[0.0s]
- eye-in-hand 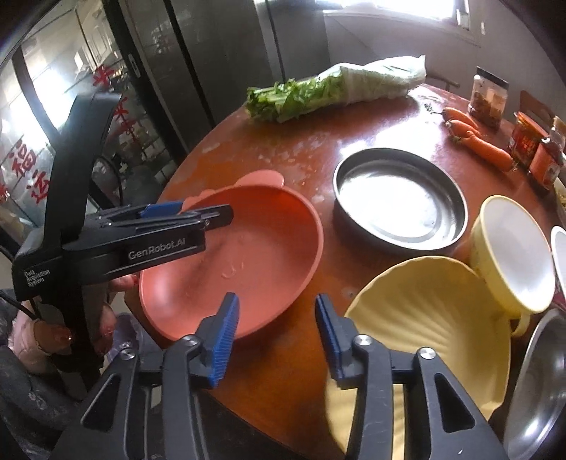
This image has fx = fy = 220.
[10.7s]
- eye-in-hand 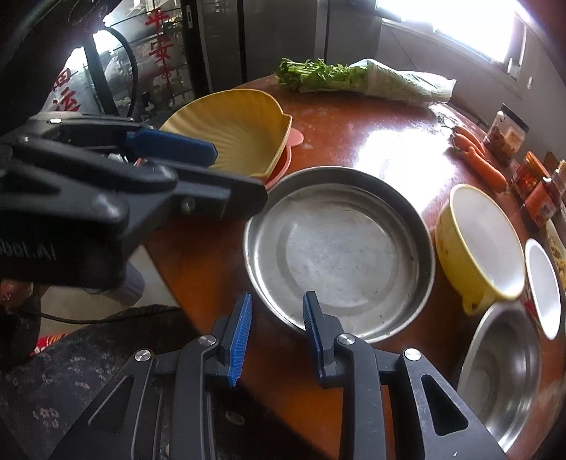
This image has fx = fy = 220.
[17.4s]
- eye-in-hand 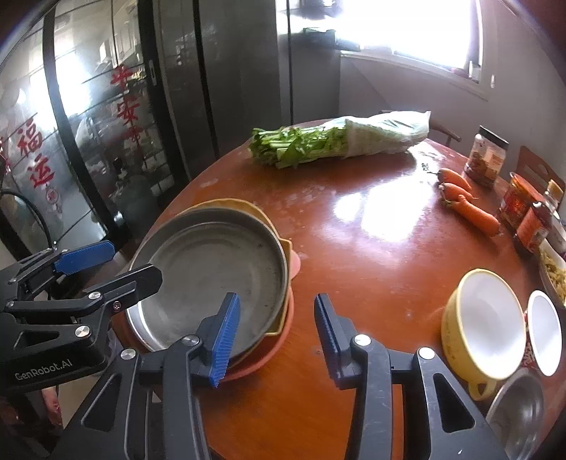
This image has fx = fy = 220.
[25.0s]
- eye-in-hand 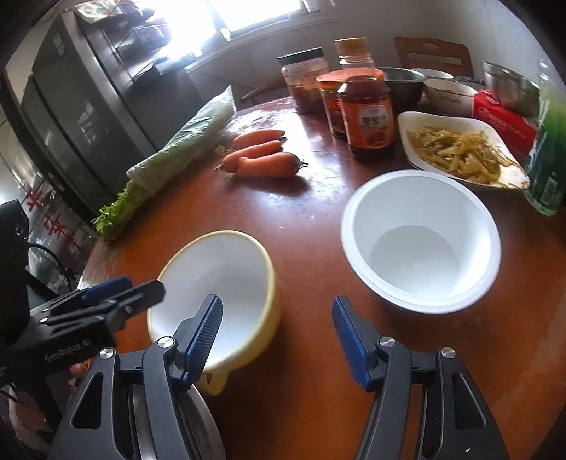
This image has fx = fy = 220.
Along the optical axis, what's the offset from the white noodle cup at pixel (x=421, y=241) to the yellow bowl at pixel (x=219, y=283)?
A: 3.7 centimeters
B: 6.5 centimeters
A

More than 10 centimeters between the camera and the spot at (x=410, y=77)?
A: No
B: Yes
B

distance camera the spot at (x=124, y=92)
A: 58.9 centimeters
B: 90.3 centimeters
A

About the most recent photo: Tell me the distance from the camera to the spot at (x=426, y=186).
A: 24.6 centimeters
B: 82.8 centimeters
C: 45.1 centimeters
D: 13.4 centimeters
D

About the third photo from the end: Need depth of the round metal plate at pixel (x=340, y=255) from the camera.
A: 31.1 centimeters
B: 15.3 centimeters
B

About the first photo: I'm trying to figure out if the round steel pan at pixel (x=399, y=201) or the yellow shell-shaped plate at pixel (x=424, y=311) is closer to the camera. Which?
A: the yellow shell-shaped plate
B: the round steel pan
A

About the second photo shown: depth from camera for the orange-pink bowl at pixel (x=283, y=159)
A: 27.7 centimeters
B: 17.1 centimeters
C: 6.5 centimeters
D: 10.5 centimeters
B

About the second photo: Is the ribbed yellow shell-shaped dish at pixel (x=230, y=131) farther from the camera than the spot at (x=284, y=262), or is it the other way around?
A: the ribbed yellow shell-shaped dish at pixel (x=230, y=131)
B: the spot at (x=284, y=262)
A

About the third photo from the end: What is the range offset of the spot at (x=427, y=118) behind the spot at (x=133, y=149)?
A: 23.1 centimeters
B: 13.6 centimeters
A

